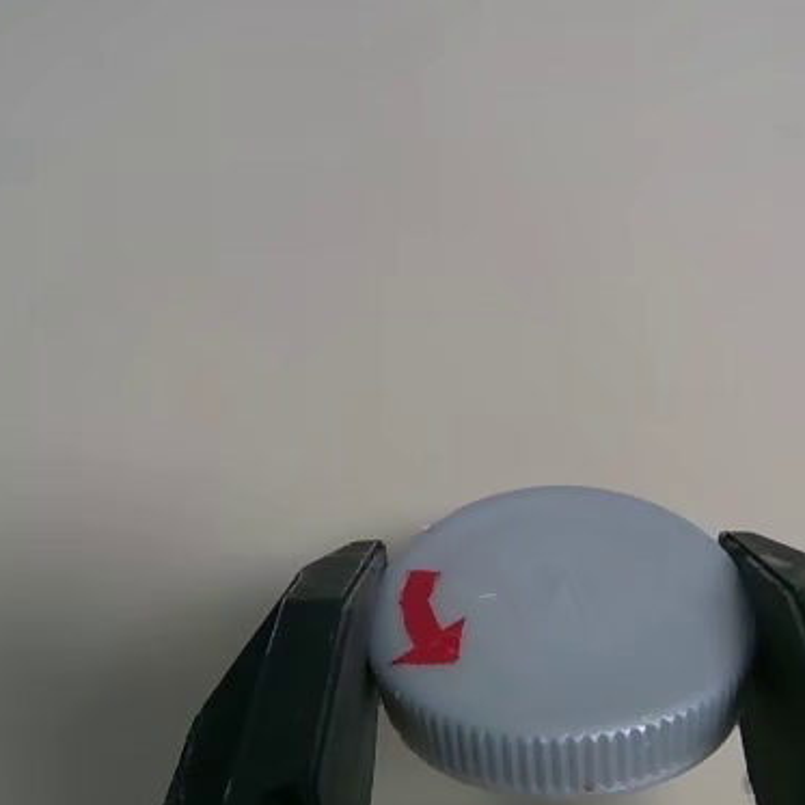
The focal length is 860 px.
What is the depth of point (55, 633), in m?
0.177
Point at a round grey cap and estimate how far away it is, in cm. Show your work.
Pixel: (562, 629)
Edge pixels: (370, 642), (752, 642)
Size in the image = 752 − 370 = 382 px
Real size ≈ 4.7 cm
Depth = focal length × real size ÷ size in the image = 860 × 4.7 ÷ 382 = 10.6 cm
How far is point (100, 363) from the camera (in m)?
0.214
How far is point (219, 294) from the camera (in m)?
0.227
